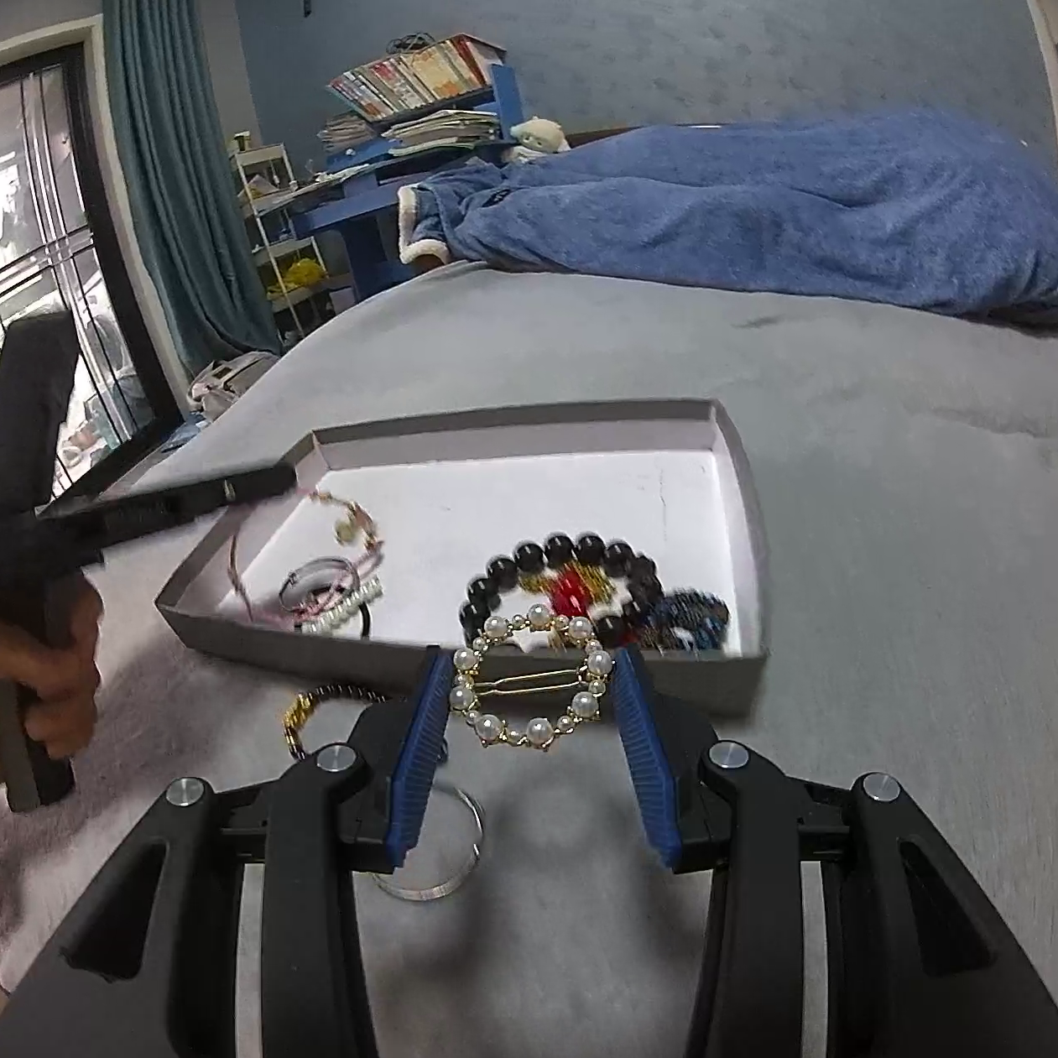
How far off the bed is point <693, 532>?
0.000 meters
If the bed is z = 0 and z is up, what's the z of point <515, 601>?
0.000 meters
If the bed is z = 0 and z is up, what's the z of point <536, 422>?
0.026 meters
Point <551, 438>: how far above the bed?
0.016 meters
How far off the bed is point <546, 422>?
0.026 meters
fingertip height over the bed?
0.063 meters
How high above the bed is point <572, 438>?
0.015 meters
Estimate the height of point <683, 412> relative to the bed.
0.031 meters
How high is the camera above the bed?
0.170 meters
